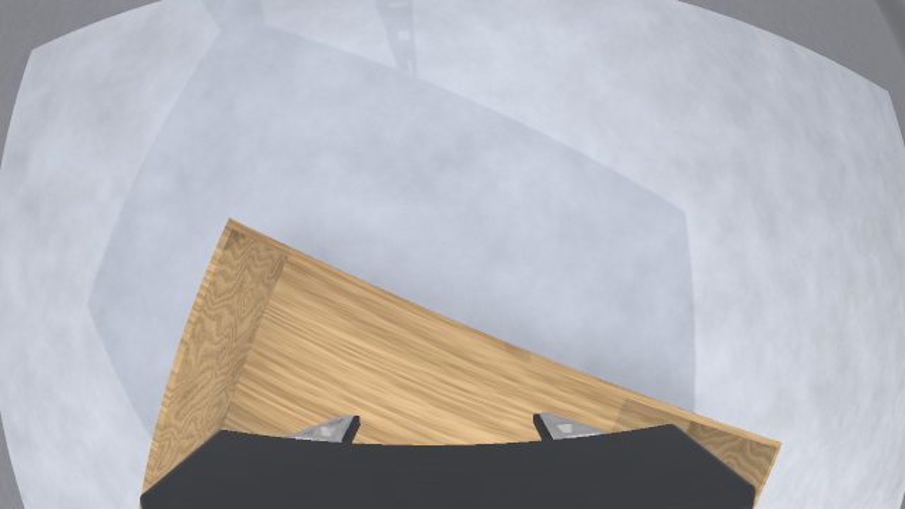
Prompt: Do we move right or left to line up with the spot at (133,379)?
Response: I'm going with left.

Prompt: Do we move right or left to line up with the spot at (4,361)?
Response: I'm going with left.

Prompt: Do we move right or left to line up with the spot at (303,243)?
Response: I'm going with left.

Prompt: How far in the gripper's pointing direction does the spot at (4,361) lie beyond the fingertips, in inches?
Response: 2.2 in along the approach axis.

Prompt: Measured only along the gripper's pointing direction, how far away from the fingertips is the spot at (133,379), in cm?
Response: 7.3 cm from the fingertips.

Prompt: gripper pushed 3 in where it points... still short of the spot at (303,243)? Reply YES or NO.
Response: YES

